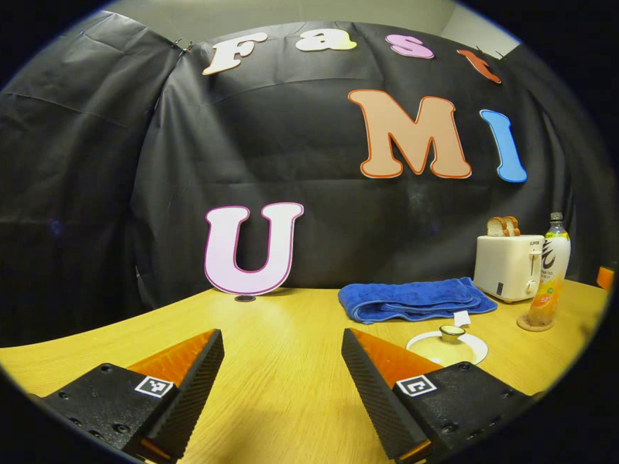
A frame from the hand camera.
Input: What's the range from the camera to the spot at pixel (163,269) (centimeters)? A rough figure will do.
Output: 59
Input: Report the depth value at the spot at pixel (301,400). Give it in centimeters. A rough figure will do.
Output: 17
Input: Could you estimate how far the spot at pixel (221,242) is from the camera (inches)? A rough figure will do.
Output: 24
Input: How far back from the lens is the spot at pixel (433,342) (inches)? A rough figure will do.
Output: 10
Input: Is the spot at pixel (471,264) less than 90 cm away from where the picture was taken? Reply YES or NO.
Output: YES
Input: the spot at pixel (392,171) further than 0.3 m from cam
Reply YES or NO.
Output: YES
